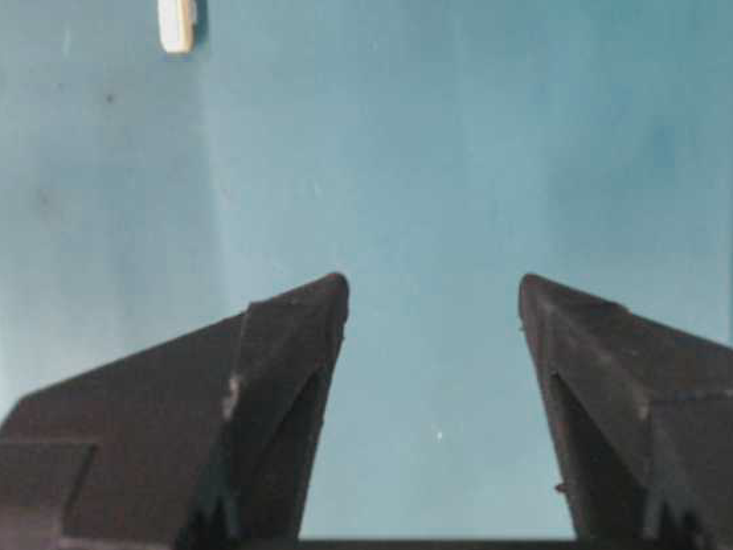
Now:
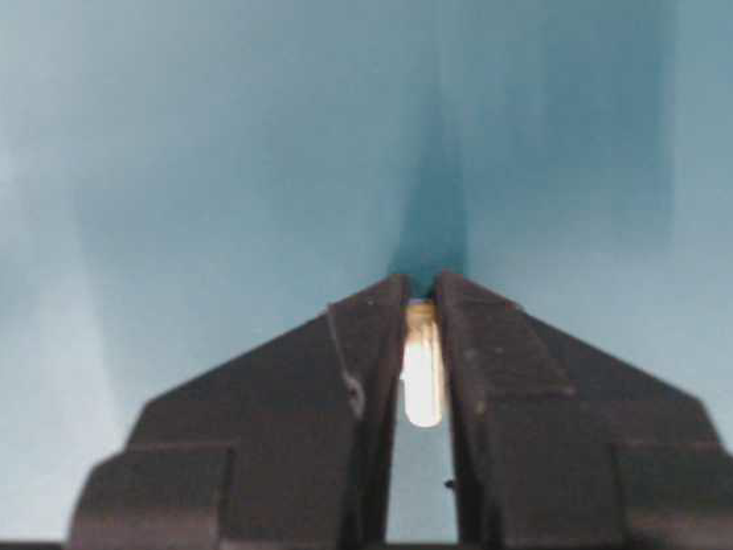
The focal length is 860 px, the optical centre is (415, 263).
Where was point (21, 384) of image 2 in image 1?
out of view
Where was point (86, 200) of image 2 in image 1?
out of view
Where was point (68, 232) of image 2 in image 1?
out of view
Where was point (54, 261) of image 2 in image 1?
out of view
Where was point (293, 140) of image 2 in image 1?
out of view
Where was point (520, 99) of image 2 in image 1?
out of view
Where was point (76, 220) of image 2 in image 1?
out of view
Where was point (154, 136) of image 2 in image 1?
out of view
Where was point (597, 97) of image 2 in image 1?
out of view
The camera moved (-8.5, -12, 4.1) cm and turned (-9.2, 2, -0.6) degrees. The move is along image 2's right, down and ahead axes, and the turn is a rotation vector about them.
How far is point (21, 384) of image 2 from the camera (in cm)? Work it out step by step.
Match in image 1: out of view, so can't triangulate
Depth ≈ 18.7 cm
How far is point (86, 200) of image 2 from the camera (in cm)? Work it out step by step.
Match in image 1: out of view, so can't triangulate
Depth ≈ 17.6 cm
